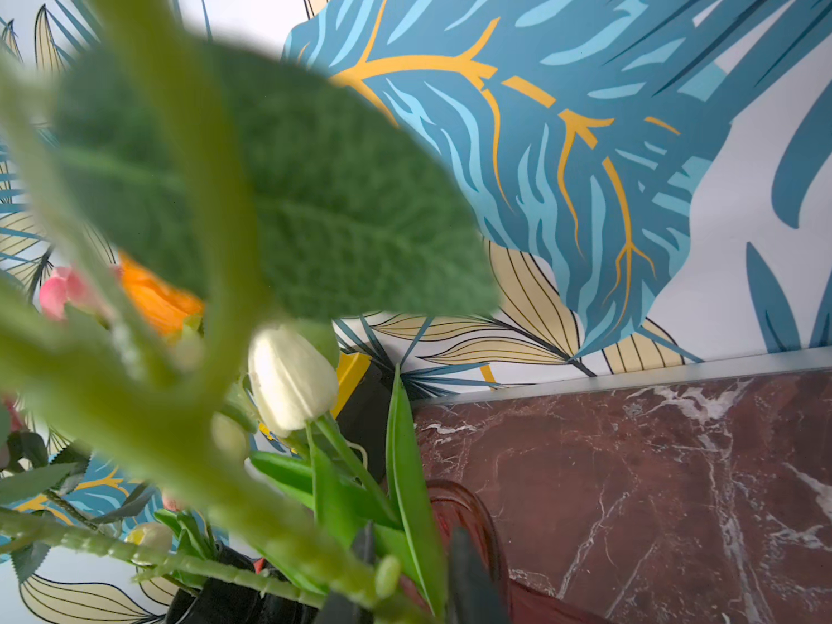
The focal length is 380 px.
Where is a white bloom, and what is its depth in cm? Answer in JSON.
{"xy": [292, 375], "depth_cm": 14.9}
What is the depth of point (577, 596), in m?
0.309
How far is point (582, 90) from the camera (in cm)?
27.3
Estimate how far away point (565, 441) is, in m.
0.414
